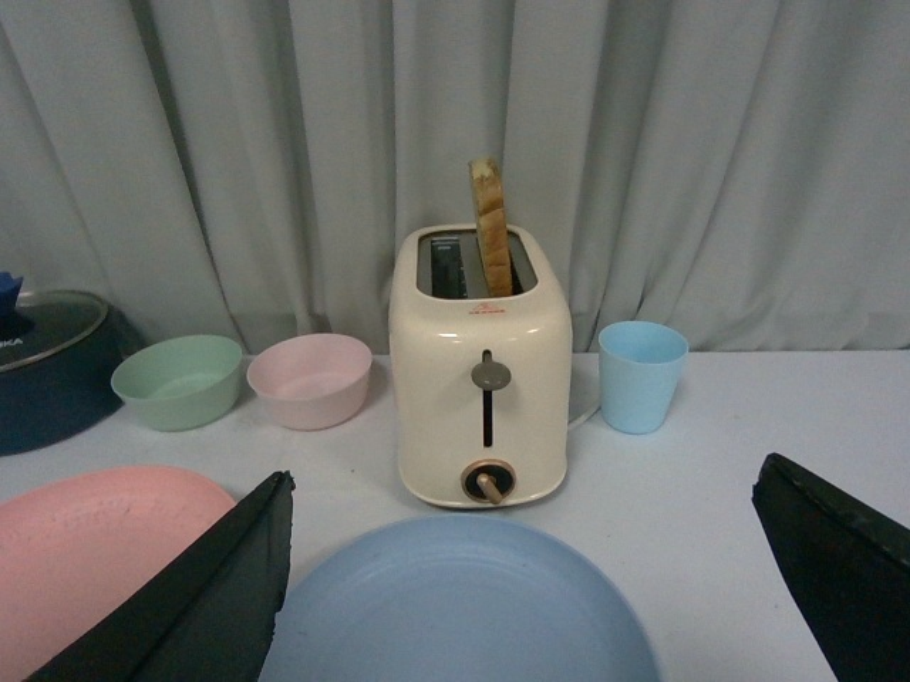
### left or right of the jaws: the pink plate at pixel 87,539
left

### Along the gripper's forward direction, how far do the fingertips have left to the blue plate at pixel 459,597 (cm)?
about 15.8 centimetres

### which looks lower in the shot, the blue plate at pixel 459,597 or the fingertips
the blue plate at pixel 459,597

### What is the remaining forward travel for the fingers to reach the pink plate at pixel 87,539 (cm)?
about 20.6 centimetres

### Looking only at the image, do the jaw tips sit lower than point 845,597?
no

